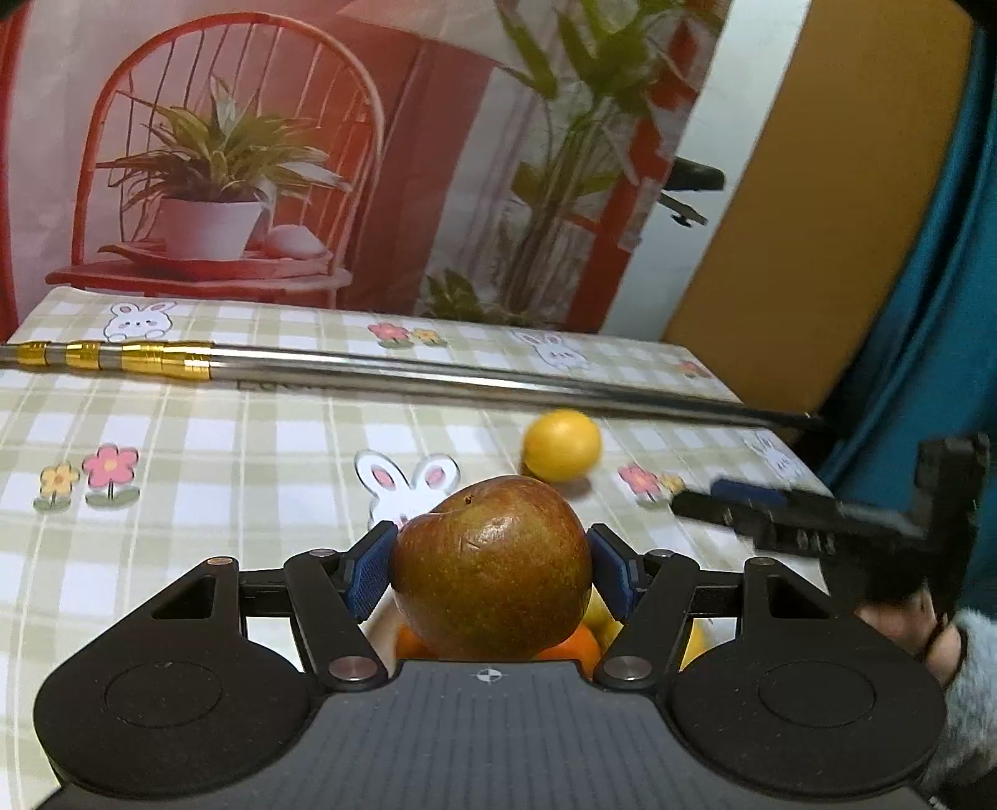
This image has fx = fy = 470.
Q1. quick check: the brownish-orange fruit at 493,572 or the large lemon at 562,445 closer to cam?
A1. brownish-orange fruit

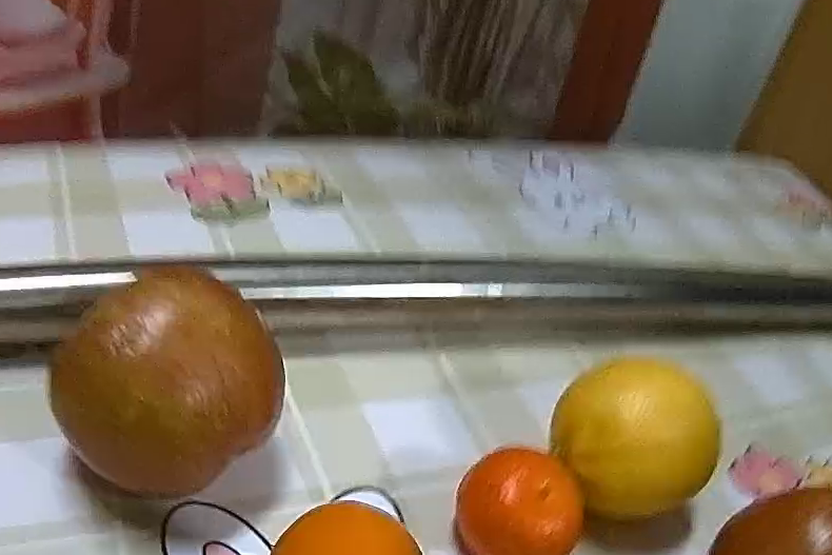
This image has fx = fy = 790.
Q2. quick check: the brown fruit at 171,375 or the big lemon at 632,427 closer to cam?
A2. brown fruit

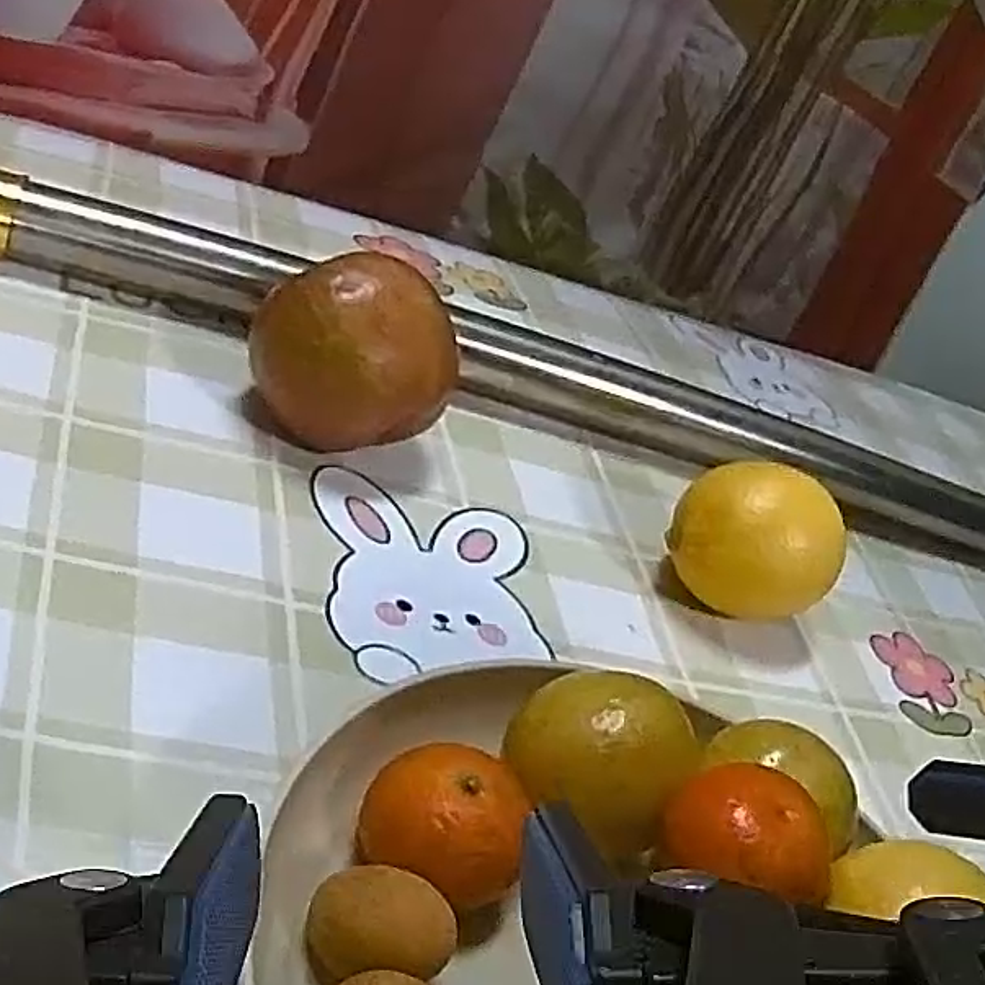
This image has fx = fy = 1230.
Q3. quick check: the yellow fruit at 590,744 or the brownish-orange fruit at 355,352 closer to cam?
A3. yellow fruit

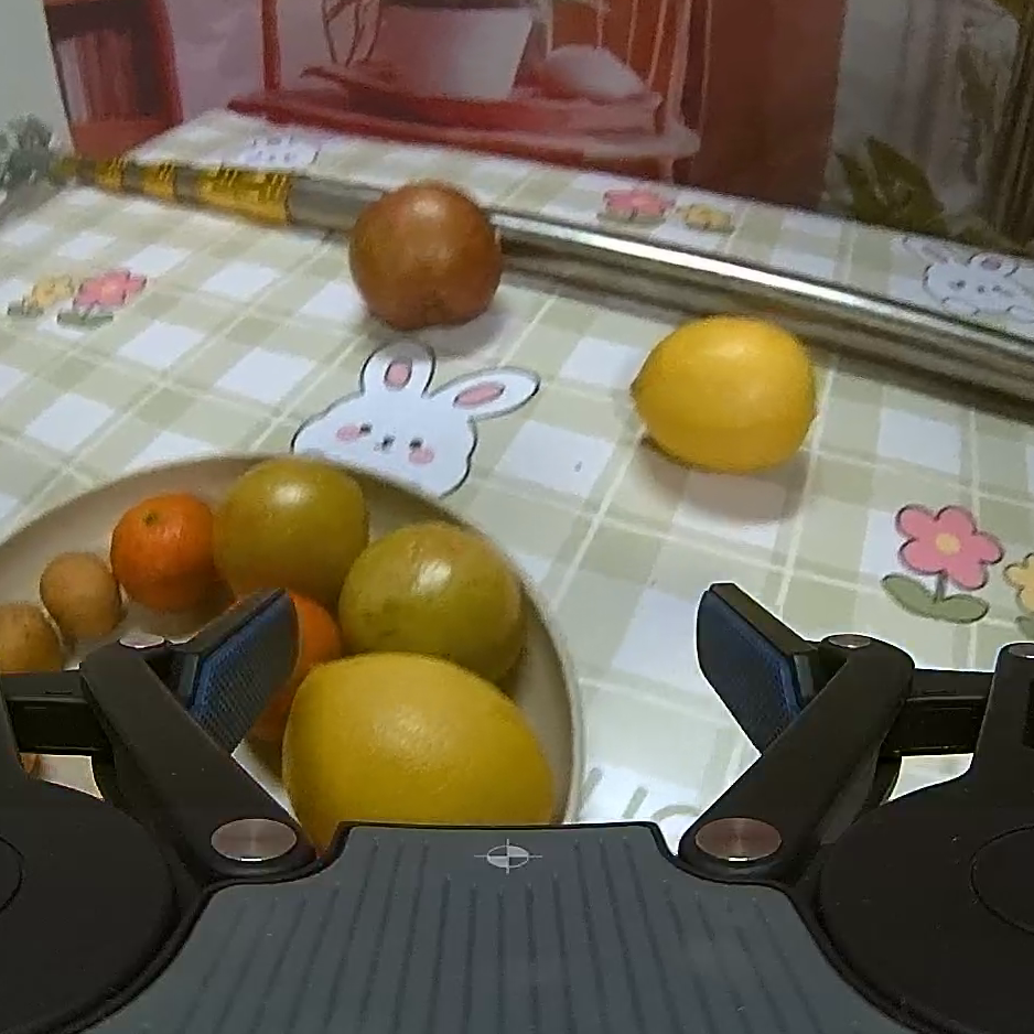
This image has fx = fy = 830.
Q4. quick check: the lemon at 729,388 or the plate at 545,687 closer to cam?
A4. plate

